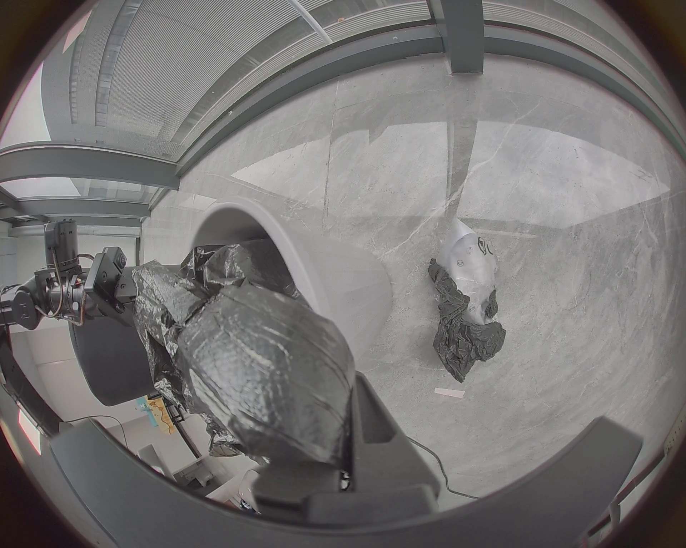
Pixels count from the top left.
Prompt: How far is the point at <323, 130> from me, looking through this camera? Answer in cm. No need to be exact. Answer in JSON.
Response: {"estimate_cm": 36}

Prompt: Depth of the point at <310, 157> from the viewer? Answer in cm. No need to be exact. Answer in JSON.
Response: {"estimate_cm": 38}

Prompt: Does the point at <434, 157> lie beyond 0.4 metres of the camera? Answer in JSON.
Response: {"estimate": false}

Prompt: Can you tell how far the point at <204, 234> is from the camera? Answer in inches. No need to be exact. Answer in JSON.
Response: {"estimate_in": 6}

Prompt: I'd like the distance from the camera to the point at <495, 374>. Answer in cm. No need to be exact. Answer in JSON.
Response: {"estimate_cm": 23}

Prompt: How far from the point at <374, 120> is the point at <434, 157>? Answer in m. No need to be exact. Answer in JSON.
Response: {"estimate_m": 0.15}

